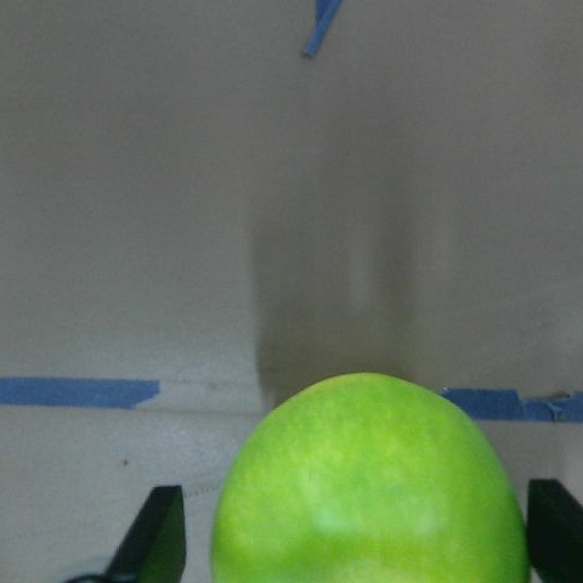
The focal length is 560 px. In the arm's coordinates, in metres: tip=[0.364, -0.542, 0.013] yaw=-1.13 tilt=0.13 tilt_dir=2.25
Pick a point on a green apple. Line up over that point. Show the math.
Green apple: pixel (368, 480)
Going straight down, the gripper lands at: (351, 494)
Offset right in the image ~ 0.006 m
Offset up in the image ~ 0.018 m
Image right, in the arm's axes = (cos(yaw), sin(yaw)) = (cos(-1.13), sin(-1.13)) = (0.427, -0.904)
Image up, in the arm's axes = (-sin(yaw), cos(yaw)) = (0.904, 0.427)
Move = offset right * image right + offset up * image up = 0.006 * (0.427, -0.904) + 0.018 * (0.904, 0.427) = (0.019, 0.002) m
New position = tip + move = (0.364, -0.542) + (0.019, 0.002) = (0.383, -0.540) m
Distance to move = sqrt(0.019**2 + 0.002**2) = 0.019 m
Lined up before moving (within 0.02 m)? 0.019 < 0.02, so yes
